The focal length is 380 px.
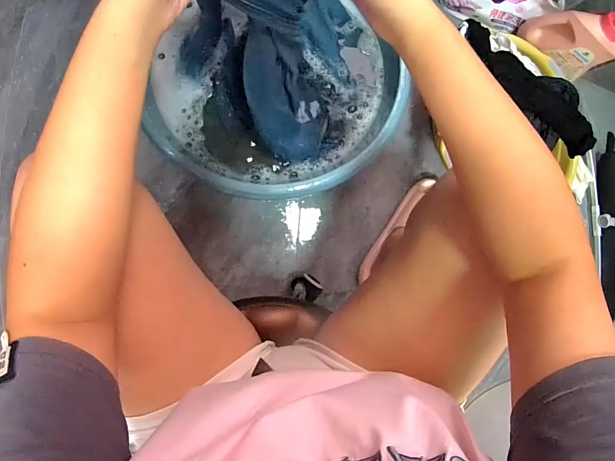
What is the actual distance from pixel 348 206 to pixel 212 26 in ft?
1.420

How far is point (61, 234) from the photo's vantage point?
207mm

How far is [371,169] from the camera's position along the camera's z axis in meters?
0.773

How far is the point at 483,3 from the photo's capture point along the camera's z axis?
69.2 centimetres

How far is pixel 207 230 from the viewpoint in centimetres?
74.4

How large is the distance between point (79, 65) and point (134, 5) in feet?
0.170

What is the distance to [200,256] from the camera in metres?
0.744

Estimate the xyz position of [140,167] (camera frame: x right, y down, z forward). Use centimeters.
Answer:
(-32.6, -12.6, 69.5)

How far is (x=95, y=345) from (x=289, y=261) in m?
0.531

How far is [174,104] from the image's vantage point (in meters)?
0.602

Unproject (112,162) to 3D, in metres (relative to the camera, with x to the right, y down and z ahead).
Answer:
(-0.125, -0.044, 0.221)

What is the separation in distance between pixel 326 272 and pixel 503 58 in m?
0.548

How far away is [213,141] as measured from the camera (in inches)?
24.56

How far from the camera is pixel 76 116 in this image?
197 millimetres

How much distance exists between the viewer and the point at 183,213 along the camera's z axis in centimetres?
73.2

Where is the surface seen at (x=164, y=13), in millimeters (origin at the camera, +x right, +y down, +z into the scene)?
(-92, -146, 212)
